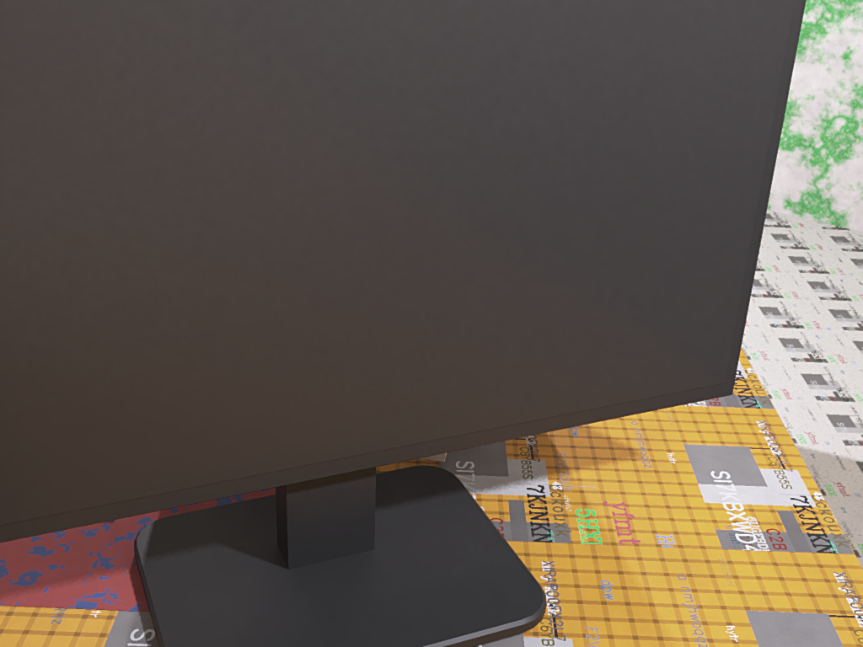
What's farther from the viewpoint: point (771, 133) or point (141, 362)?
Answer:
Point (771, 133)
How far would I have to move to get from point (771, 133) to point (500, 306) in a straight line?
Answer:
About 19.5 centimetres
Give me the direct distance from point (346, 640) to point (420, 111).
Answer:
About 28.9 centimetres
In this picture, how far from the camera is point (346, 640)?
Answer:
About 58.3 centimetres
what is distance between point (141, 362) and point (360, 448)
Answer:
About 14.0 centimetres
